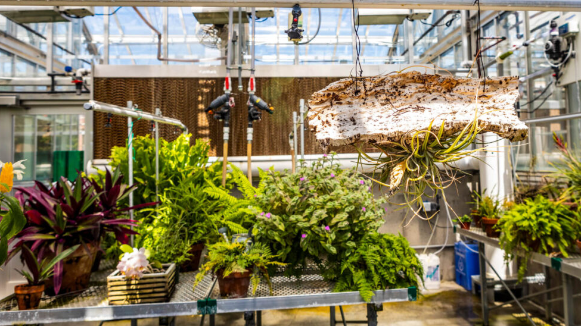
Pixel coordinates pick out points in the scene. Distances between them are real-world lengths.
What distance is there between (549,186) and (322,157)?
2028 mm

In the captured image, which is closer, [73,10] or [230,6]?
[230,6]

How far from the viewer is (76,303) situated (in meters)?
1.59

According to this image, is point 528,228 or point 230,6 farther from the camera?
point 528,228

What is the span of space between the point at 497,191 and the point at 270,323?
2.79 metres

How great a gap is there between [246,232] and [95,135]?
2352 millimetres

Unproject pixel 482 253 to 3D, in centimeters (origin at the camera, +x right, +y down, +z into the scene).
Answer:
(181, 86, 308)

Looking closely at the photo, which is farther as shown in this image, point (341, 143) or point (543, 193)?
point (543, 193)

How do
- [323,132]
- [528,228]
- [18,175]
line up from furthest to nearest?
[528,228] > [18,175] > [323,132]

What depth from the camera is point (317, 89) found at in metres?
3.77

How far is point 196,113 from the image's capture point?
3.58 meters

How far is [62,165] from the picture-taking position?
3.88m

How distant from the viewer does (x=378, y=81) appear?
0.84 meters

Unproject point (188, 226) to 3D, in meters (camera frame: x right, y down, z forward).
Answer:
(-0.64, 0.40, 2.04)

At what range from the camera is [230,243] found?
182 cm

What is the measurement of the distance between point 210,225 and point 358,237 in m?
0.93

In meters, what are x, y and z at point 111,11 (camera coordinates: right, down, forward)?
(-2.05, -1.75, 3.73)

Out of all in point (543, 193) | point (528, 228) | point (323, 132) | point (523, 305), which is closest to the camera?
point (323, 132)

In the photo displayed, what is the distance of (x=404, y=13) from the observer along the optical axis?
11.2ft

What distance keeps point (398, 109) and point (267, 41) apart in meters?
3.38

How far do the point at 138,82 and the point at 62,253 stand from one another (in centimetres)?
239

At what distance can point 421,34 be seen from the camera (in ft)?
13.7

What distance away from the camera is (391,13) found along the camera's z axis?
3.43 metres
